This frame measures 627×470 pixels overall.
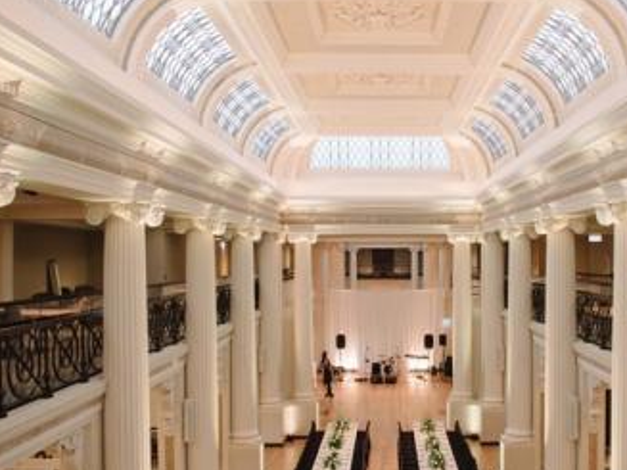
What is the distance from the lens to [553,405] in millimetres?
11802

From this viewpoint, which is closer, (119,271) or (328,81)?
(119,271)

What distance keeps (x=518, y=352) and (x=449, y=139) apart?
618 cm

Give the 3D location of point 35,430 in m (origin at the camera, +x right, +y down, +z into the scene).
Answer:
(-2.62, 1.87, 7.29)

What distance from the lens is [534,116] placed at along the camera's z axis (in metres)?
13.0

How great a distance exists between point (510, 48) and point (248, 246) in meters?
7.94

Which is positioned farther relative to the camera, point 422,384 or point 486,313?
point 422,384

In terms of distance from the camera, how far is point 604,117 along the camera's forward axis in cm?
747

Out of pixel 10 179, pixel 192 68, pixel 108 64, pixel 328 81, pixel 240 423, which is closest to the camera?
pixel 10 179

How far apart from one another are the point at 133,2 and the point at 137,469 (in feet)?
17.2

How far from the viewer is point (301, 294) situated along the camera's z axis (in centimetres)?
2083

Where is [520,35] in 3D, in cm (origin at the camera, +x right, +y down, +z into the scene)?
(266, -255, 913)

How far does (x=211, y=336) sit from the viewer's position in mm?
12590

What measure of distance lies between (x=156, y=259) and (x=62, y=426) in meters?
13.4

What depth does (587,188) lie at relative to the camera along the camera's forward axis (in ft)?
31.1

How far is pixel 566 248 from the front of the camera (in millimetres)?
11644

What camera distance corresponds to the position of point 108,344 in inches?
349

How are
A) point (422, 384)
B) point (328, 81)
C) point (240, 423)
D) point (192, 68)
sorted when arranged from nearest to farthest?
point (192, 68)
point (328, 81)
point (240, 423)
point (422, 384)

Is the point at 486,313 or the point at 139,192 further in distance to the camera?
the point at 486,313

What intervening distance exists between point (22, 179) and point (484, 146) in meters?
13.2

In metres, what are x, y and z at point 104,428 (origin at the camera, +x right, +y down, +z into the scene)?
(-2.41, 2.27, 8.84)

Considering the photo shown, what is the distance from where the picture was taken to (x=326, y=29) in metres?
10.7

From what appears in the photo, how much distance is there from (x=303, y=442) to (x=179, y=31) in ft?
45.0
